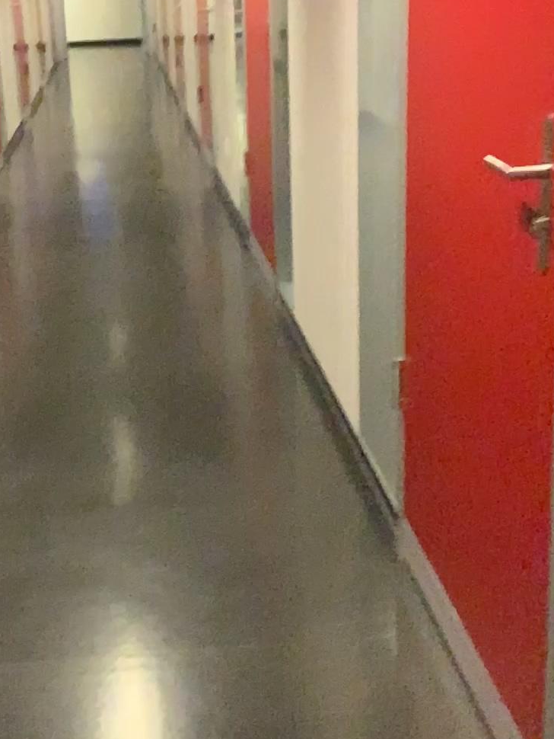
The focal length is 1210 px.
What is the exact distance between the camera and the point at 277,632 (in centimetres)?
261

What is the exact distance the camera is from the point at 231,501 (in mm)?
3229

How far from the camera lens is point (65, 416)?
386cm

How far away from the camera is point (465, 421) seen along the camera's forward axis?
2.27 m

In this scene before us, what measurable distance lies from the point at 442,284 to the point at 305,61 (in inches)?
74.1

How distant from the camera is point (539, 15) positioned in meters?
1.72

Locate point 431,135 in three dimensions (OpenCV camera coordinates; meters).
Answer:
(0.30, -0.45, 2.36)

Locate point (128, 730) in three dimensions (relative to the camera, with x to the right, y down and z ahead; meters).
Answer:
(-0.28, 0.68, 2.28)

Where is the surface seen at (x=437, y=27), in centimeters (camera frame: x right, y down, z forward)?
(29, -63, 224)

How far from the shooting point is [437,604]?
2509 millimetres

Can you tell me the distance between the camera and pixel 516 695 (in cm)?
204

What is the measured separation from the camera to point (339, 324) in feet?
12.4

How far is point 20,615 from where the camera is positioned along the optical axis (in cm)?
268
